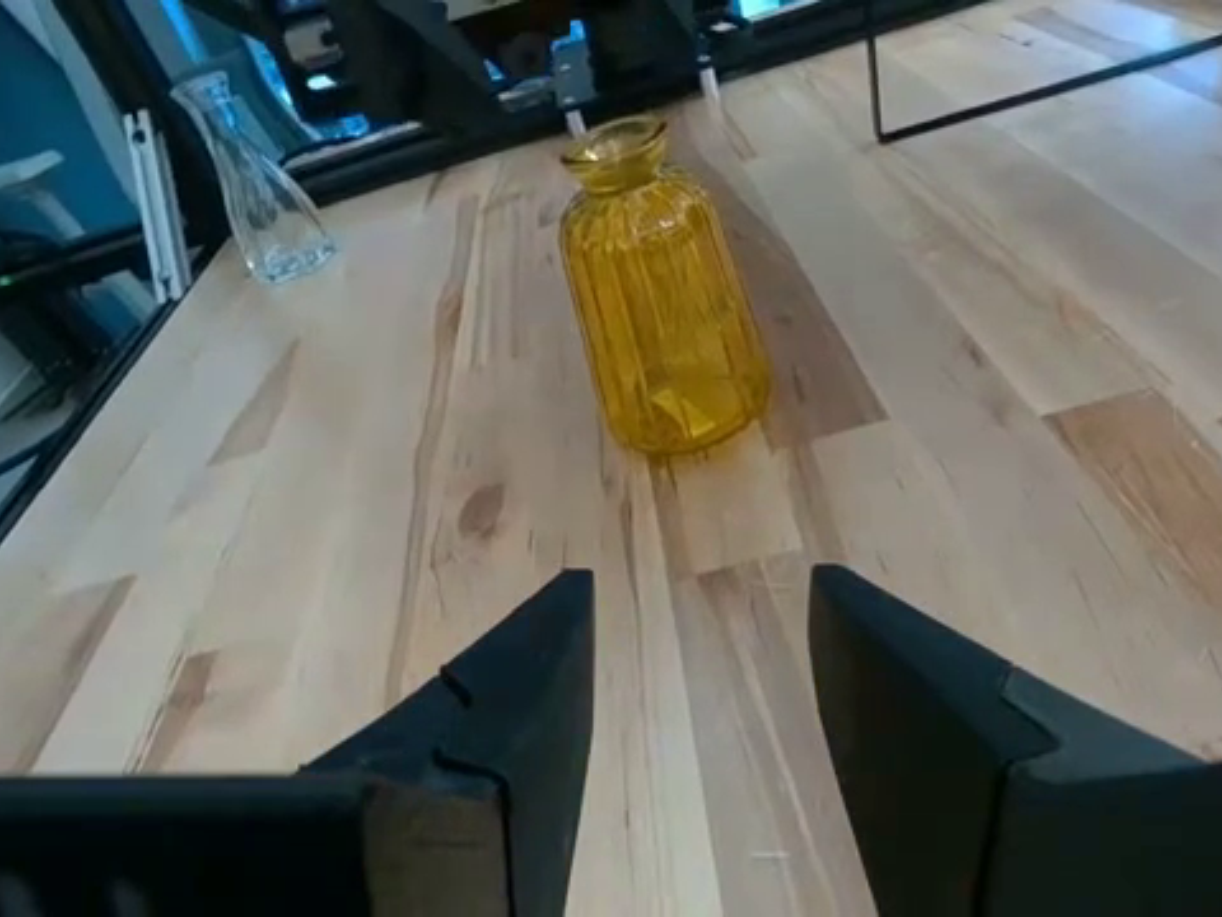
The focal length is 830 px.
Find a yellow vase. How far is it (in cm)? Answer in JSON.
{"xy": [665, 314], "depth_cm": 27.5}
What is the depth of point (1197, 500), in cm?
23.2
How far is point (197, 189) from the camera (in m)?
0.661
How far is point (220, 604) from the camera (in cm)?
31.6
